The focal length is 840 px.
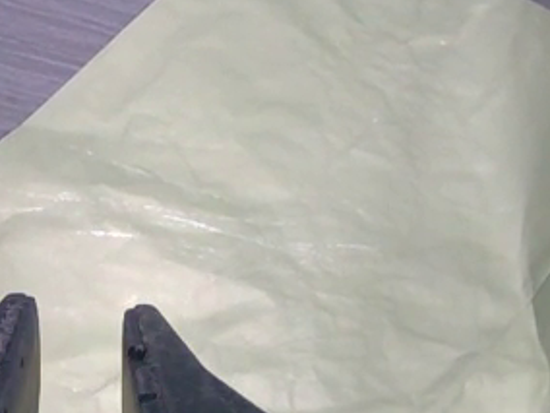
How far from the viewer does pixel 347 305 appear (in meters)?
0.467

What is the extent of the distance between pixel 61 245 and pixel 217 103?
0.122m

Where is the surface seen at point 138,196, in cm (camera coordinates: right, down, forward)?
(-7.3, -0.5, 43.9)

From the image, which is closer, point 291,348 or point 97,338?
point 97,338

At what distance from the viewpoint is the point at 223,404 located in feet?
0.317

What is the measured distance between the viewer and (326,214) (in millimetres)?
477

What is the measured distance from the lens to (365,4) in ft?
1.721

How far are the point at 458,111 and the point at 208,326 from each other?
0.199 meters

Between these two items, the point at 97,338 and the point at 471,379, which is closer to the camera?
the point at 97,338

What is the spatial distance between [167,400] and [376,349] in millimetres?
379

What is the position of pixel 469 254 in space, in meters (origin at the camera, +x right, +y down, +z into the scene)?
(0.104, 0.027, 0.499)

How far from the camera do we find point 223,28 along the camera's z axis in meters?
0.488

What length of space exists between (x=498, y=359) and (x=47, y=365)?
246mm

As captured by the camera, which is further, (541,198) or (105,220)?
(541,198)

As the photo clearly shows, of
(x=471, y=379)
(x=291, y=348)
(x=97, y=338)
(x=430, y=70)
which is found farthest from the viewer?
(x=430, y=70)

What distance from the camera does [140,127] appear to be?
45.2cm

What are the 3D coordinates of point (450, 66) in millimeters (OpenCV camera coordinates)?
(98, -82, 526)

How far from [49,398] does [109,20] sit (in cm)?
21.1

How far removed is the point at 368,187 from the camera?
49.1 centimetres

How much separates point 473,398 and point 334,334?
84 mm

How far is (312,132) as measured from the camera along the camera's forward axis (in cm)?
48.9

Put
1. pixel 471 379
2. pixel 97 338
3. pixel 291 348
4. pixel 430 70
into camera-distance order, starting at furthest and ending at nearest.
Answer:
pixel 430 70 → pixel 471 379 → pixel 291 348 → pixel 97 338

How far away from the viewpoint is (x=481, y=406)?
1.572 feet
